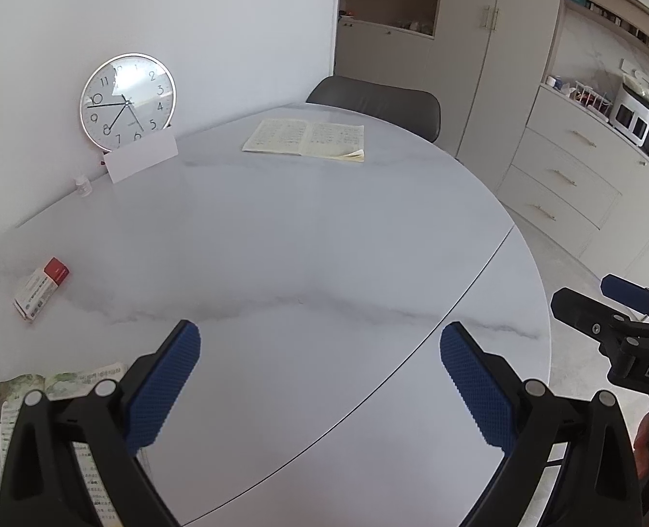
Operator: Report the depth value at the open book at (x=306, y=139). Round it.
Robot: 75 centimeters
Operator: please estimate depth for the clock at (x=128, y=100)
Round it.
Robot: 53 centimeters
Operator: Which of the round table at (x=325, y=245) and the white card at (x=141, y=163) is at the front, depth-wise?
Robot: The round table
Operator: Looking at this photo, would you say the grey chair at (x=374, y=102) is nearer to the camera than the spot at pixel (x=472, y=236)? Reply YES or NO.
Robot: NO
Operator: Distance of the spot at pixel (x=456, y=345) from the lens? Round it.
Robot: 10 centimeters
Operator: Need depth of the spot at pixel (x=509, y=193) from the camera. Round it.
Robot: 181 centimeters
